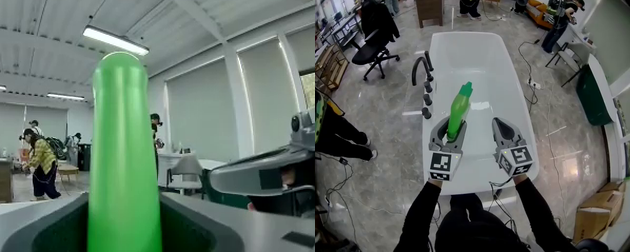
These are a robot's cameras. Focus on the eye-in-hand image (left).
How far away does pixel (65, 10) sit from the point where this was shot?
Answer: 1.7 m
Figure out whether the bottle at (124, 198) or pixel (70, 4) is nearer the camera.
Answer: the bottle at (124, 198)
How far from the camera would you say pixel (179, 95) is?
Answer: 3.6 m
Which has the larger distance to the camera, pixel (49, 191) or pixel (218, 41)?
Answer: pixel (218, 41)
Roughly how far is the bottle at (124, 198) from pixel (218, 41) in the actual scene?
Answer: 3.2 m
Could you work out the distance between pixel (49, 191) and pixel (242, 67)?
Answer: 3.9 m
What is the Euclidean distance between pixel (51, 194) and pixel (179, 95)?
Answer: 3.2 m
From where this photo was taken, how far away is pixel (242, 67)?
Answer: 2.7 m
